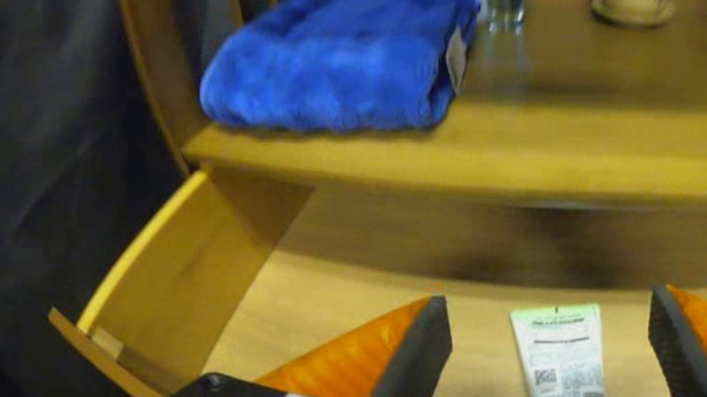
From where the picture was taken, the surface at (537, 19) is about 16 inches away.
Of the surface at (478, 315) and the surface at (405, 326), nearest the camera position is the surface at (405, 326).
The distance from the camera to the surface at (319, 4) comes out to 14 inches.
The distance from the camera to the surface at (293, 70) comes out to 11 inches.
